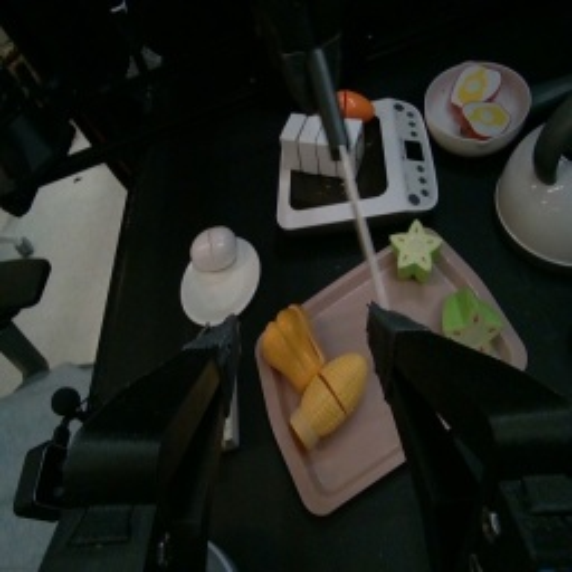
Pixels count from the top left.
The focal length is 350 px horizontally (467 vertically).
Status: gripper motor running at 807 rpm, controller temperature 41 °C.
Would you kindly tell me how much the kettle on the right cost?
Sorry, the photo can't show its price.

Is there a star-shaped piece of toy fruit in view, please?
Yes, there is.

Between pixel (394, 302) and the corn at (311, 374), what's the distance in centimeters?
10.8 centimeters

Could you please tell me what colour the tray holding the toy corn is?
The tray is a dusty pink colour.

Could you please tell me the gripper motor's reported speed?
807 rpm.

